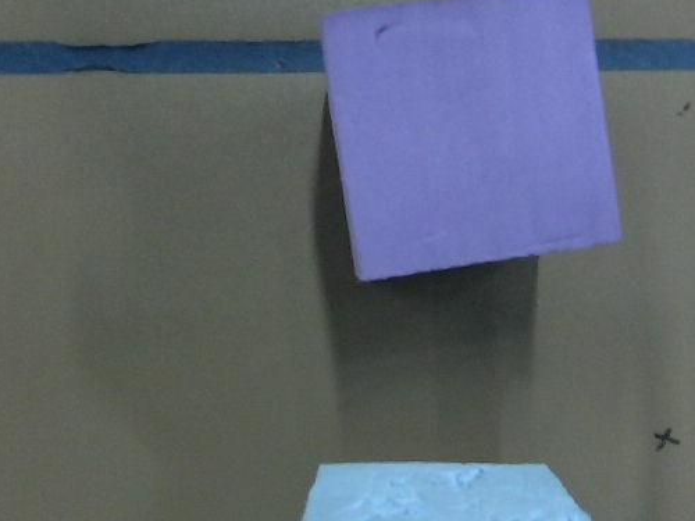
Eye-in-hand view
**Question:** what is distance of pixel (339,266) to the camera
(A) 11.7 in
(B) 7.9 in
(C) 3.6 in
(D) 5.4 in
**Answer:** B

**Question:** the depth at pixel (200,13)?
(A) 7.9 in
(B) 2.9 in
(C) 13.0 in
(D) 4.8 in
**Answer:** A

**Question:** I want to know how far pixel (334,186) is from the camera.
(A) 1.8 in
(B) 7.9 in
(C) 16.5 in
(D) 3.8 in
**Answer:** B

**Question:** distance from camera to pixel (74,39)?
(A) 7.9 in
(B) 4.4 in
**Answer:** A

